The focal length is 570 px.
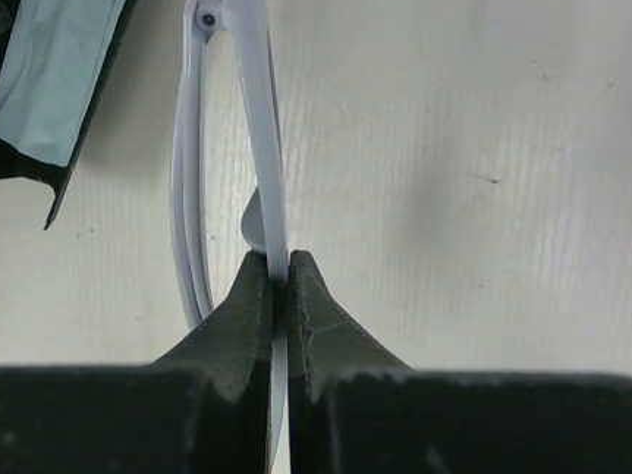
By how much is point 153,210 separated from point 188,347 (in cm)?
23.7

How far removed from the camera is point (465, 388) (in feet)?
0.114

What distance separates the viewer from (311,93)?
27.5 centimetres

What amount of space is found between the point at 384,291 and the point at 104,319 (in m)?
0.167

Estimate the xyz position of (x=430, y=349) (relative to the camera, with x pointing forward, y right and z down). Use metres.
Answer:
(0.294, 0.057, 0.056)

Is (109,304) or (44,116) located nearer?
(44,116)

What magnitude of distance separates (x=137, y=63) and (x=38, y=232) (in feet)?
0.396

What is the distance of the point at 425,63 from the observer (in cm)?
26.0

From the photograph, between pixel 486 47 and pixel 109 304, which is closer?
pixel 486 47

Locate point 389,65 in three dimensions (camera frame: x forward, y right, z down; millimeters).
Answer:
(264, 34, -80)

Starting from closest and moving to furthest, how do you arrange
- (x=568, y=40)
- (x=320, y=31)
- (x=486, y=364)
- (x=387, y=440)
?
1. (x=387, y=440)
2. (x=568, y=40)
3. (x=320, y=31)
4. (x=486, y=364)

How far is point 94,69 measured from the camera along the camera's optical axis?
0.931 feet

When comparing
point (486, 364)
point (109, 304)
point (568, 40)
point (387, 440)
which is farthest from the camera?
point (109, 304)

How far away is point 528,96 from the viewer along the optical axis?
0.253 m

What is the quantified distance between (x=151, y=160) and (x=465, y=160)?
0.162 metres

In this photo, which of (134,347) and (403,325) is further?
(134,347)

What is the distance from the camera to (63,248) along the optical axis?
0.331m

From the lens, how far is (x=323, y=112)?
0.906 ft

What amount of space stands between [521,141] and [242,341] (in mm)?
208

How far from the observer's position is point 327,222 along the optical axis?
289 millimetres

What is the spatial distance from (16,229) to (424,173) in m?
0.241

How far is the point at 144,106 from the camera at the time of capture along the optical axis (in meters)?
0.295

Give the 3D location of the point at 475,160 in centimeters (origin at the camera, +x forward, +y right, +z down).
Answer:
(26.5, 7.4, -3.5)
